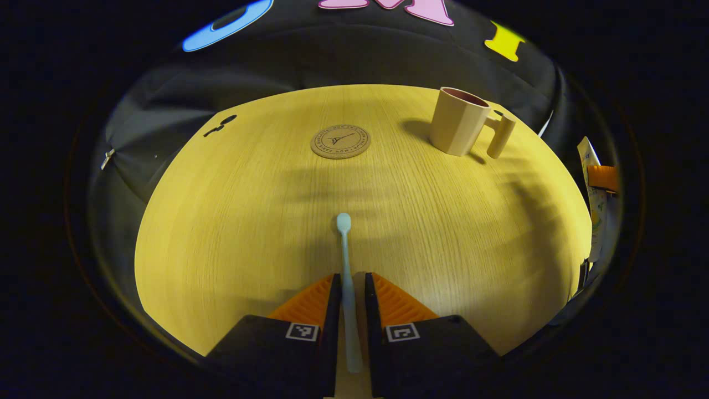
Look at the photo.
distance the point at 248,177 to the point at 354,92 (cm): 37
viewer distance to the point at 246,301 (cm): 14
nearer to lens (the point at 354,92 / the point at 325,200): point at 325,200
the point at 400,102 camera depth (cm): 35
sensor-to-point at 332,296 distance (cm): 11
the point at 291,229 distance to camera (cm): 19
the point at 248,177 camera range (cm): 23
